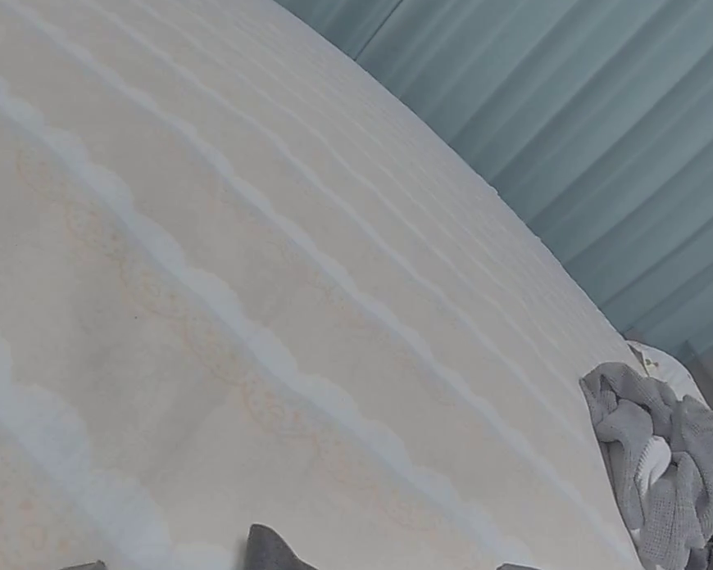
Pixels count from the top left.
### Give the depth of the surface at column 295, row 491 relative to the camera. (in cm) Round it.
around 11cm

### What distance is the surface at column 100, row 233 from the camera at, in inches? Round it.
around 5in

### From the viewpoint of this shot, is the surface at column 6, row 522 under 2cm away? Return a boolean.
false

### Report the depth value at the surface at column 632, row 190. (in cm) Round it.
around 126cm

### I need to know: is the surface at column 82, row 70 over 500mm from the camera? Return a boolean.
false

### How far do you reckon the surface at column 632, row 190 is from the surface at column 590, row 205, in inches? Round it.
around 6in

